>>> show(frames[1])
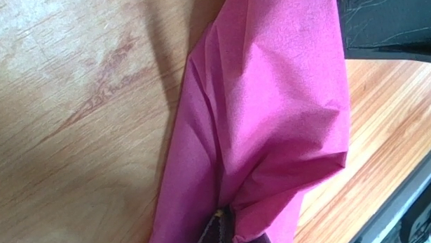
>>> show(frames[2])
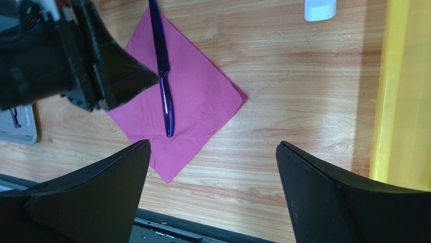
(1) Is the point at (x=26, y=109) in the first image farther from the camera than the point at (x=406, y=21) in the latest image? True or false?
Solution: false
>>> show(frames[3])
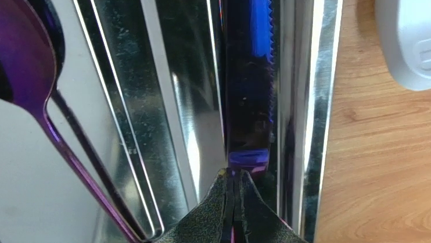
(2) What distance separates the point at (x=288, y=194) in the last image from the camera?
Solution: around 18.9 centimeters
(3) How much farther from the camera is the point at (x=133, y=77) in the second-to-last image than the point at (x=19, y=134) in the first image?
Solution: 15.4 centimeters
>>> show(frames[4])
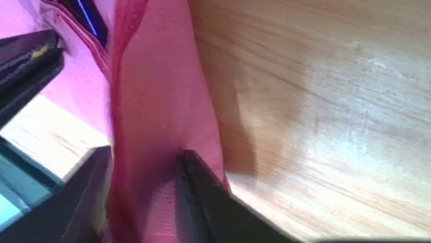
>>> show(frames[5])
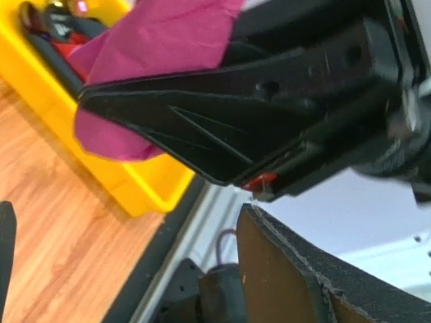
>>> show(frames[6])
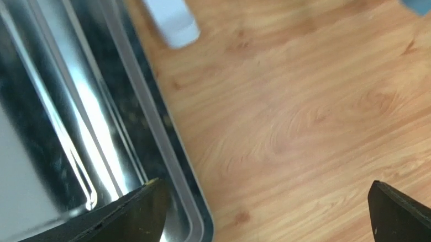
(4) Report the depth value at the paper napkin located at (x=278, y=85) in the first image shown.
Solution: around 11.5 centimeters
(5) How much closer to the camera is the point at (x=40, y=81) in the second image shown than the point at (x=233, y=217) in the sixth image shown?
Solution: 17.4 centimeters
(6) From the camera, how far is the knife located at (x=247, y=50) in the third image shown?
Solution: around 13.0 centimeters
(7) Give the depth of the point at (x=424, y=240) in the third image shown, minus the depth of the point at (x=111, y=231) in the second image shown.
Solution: 14.4 centimeters
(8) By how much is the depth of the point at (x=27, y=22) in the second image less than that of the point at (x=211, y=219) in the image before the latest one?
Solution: 60.8 centimeters
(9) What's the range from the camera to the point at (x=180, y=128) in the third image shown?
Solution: around 16.8 centimeters
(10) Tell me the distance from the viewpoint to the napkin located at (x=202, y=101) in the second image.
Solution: around 31.1 centimeters
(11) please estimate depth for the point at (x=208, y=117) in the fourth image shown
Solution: around 16.2 centimeters
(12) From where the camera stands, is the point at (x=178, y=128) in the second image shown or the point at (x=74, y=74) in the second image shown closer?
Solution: the point at (x=74, y=74) in the second image shown
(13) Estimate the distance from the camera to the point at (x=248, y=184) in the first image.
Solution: around 13.0 centimeters
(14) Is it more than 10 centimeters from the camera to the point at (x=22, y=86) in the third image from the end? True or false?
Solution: true
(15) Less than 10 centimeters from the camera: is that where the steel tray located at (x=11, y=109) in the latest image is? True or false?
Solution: false
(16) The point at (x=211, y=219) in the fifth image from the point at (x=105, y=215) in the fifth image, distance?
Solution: around 19.5 centimeters
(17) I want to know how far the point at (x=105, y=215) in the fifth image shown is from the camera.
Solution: around 63.8 centimeters
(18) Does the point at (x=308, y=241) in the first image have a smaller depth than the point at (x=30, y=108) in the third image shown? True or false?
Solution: false
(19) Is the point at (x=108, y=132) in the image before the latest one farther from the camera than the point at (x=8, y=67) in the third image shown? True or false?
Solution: true
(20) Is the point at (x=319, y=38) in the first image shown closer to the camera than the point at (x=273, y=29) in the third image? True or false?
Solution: true
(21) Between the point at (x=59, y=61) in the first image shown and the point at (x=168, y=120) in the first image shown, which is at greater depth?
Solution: the point at (x=168, y=120) in the first image shown
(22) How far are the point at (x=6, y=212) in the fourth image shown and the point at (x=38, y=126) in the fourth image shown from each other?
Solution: around 29.5 centimeters
